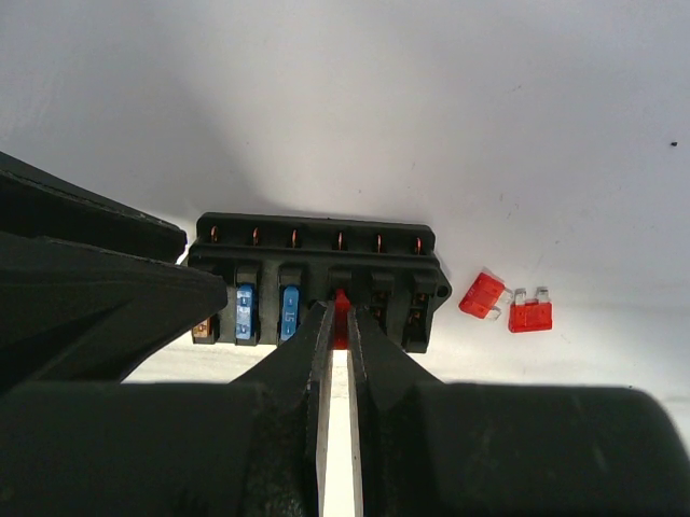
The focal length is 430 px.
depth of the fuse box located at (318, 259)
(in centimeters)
Roughly 15.4 cm.

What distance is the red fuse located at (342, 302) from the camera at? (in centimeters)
The red fuse located at (342, 302) sits about 14.5 cm away.

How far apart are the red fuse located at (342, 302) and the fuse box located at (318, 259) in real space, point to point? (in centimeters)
Close to 1.9 cm.

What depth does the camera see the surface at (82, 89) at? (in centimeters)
Roughly 15.3 cm from the viewpoint.

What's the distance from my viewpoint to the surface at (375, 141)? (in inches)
Approximately 6.4 in.

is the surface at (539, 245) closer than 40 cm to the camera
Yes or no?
Yes

